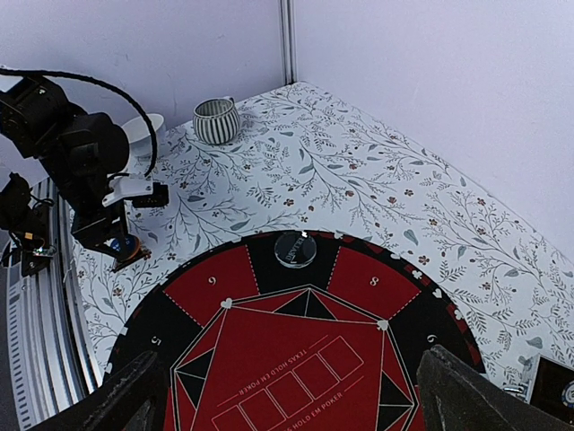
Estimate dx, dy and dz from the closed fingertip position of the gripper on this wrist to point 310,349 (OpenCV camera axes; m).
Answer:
(0.025, 0.110, 0.247)

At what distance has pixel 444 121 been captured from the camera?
1.721ft

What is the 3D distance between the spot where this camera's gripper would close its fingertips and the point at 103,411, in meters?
0.061

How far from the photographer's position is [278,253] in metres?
0.431

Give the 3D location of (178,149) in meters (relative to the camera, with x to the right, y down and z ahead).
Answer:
(-0.244, -0.143, 0.642)

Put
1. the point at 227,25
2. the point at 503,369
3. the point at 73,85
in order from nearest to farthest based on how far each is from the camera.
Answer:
the point at 503,369
the point at 73,85
the point at 227,25

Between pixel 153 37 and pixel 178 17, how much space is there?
0.251 ft

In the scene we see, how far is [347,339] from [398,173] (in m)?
0.333

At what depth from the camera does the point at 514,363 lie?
0.959 feet

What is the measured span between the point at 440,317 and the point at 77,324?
1.702 feet

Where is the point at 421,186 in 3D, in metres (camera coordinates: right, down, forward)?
(0.244, -0.050, 0.521)

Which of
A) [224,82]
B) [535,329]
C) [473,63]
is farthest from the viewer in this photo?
[224,82]

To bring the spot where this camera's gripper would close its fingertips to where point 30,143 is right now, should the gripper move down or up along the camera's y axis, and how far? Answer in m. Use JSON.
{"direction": "up", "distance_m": 0.131}

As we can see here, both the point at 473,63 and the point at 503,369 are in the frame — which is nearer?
the point at 503,369

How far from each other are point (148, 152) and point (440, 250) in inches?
23.53

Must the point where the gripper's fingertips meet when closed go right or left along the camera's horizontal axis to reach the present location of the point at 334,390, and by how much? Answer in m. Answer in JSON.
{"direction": "right", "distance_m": 0.051}

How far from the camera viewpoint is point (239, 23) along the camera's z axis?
2.264 feet

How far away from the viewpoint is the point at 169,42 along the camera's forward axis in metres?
0.624

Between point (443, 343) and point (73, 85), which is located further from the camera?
point (73, 85)

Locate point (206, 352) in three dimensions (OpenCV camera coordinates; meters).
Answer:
(-0.100, 0.171, 0.341)

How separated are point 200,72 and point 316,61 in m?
0.311

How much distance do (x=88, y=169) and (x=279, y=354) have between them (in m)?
0.310

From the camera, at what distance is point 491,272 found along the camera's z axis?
0.390m

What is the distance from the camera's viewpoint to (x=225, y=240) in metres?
0.463

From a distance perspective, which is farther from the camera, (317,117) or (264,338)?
(317,117)

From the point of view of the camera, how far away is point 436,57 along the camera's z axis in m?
0.469

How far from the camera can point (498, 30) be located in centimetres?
34.1
